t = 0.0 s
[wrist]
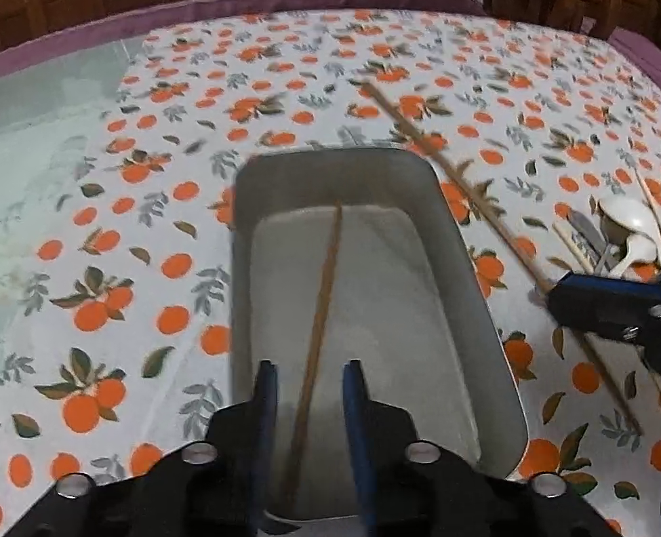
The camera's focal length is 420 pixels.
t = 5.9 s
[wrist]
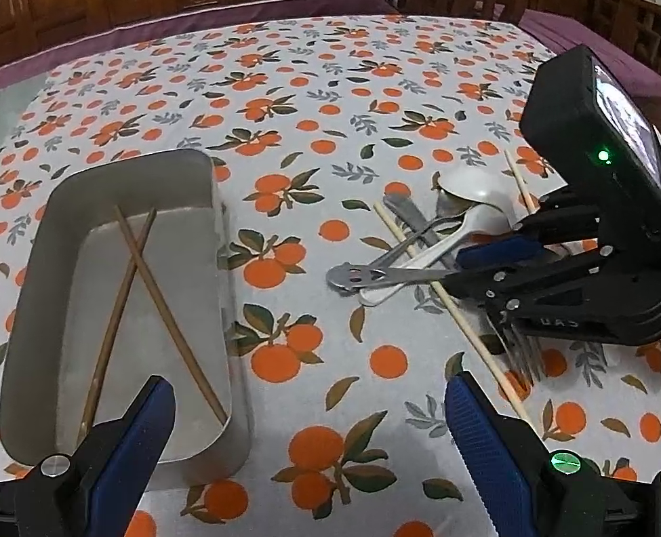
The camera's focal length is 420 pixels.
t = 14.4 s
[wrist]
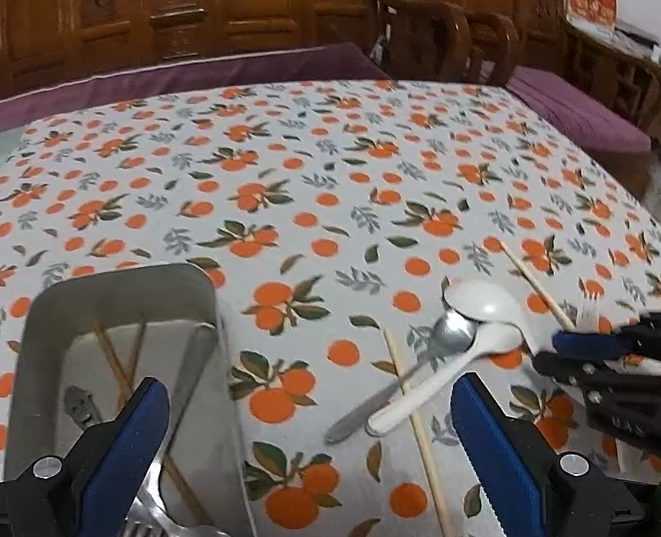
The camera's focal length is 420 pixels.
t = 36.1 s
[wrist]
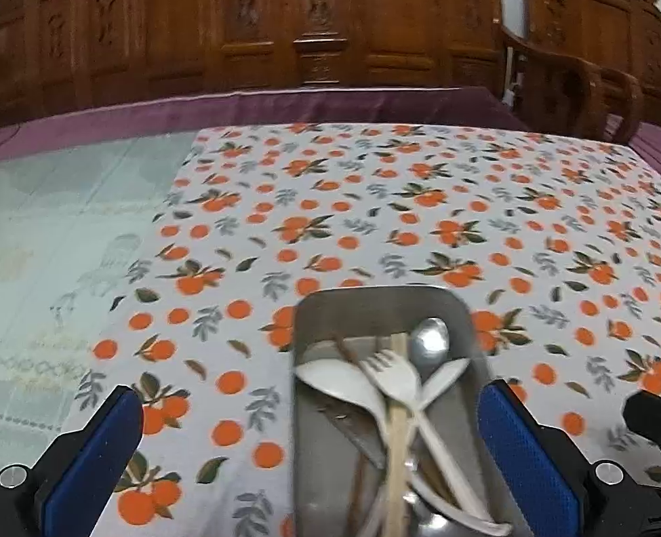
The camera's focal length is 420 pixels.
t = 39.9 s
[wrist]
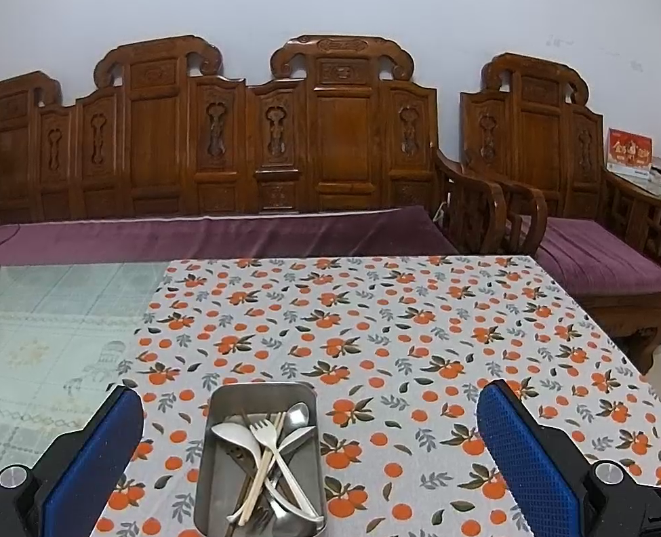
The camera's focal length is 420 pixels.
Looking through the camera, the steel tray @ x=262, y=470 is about 39 cm away.
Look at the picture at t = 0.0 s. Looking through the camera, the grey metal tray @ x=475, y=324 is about 20 cm away.
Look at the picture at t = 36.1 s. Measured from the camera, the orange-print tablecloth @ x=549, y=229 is 45 cm away.
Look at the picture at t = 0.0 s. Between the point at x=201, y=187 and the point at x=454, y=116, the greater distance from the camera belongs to the point at x=454, y=116.
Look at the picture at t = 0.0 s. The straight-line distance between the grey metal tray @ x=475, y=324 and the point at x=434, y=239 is 7 cm.
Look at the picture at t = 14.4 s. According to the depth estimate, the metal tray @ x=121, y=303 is 25 cm from the camera.
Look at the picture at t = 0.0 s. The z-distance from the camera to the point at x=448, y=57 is 47 cm.
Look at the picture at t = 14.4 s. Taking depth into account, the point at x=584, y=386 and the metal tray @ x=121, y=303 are 29 cm apart.
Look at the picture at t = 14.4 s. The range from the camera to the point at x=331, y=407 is 24 cm.
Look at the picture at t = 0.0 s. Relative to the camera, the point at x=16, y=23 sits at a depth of 93 cm.
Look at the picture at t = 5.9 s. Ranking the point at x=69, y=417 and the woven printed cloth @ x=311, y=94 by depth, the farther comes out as the woven printed cloth @ x=311, y=94.
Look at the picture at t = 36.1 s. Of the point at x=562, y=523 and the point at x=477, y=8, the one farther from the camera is the point at x=477, y=8.
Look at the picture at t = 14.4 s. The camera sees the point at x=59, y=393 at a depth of 22 cm.
